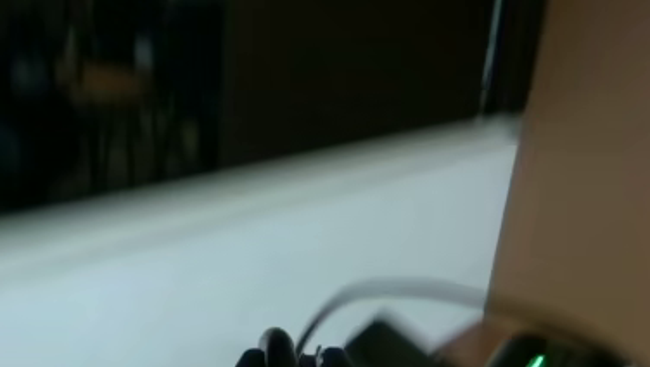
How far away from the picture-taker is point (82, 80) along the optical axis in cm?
47.9

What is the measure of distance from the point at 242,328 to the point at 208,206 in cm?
15.8

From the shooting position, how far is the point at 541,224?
97.5 cm

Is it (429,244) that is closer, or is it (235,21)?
(235,21)

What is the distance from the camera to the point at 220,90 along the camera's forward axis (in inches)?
22.87

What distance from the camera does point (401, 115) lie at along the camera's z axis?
0.80 meters

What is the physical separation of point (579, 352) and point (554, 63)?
2.220 ft

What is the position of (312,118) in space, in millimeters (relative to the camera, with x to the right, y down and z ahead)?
(-17, -79, 682)

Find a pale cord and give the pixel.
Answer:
[403, 286]

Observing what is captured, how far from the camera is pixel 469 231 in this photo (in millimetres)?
953

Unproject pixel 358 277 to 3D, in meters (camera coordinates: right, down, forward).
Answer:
(0.044, 0.128, 0.768)

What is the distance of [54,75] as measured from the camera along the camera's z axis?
1.514ft

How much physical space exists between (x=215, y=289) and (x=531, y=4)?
65.6cm

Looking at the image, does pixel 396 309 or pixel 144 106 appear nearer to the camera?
pixel 144 106

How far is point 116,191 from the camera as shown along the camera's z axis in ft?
1.75

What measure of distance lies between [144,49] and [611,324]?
82.8 centimetres

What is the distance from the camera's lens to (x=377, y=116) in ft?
2.51
